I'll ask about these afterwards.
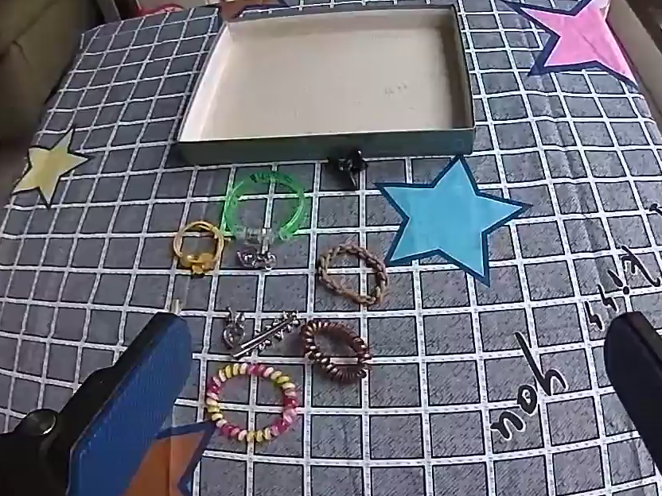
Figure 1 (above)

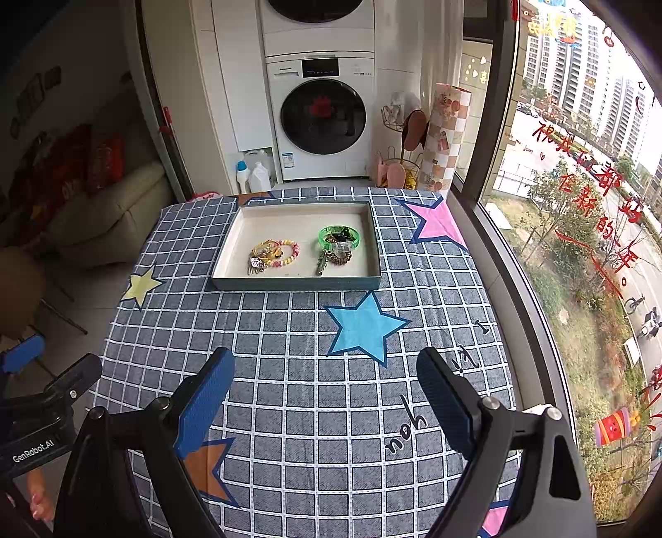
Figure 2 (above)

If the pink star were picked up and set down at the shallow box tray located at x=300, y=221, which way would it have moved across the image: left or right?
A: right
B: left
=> B
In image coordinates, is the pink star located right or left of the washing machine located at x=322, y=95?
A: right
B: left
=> A
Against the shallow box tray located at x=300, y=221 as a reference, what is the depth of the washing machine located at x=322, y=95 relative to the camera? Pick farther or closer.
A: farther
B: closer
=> A
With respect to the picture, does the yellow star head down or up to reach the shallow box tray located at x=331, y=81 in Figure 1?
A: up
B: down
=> A
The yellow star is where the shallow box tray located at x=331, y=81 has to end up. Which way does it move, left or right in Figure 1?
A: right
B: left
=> B
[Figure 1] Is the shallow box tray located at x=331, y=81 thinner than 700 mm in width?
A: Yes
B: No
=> A
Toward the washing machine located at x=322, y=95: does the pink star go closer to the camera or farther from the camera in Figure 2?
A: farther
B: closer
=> A
